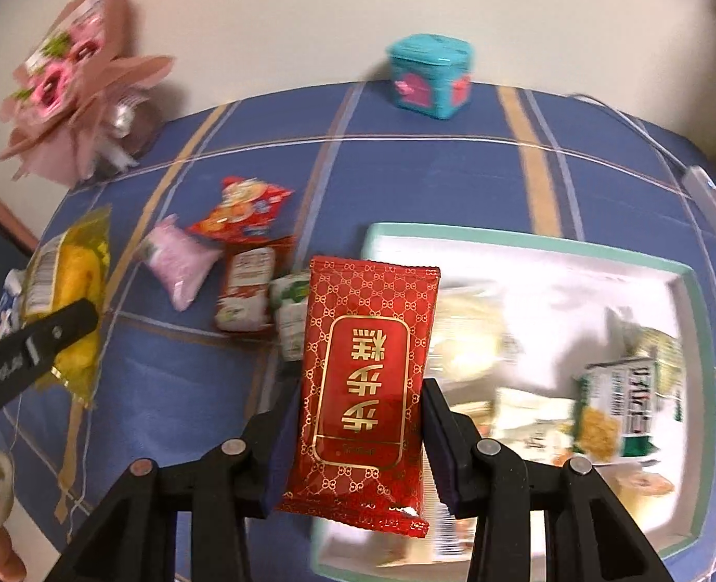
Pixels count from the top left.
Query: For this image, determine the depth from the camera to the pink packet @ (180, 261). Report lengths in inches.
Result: Approximately 9.6 inches
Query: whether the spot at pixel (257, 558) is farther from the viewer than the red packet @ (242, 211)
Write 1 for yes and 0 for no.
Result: 0
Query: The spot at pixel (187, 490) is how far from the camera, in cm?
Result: Approximately 6.1 centimeters
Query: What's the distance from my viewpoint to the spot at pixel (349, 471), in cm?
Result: Approximately 10.0 centimeters
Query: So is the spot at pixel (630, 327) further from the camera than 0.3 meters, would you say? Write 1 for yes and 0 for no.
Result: 0
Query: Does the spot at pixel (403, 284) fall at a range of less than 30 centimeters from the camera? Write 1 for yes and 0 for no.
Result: 1
